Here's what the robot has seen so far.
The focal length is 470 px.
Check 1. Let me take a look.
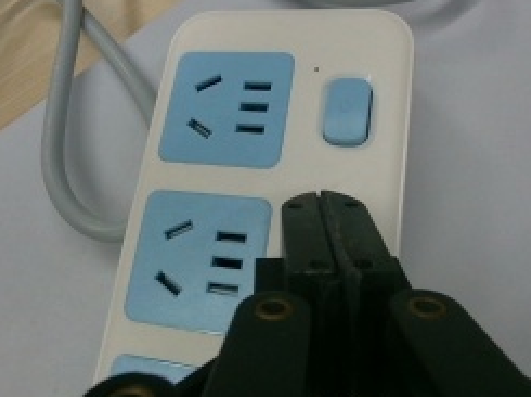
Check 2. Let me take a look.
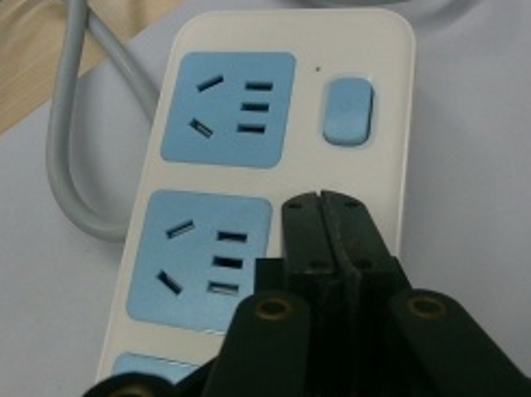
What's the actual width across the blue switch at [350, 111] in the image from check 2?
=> ~1.1 cm
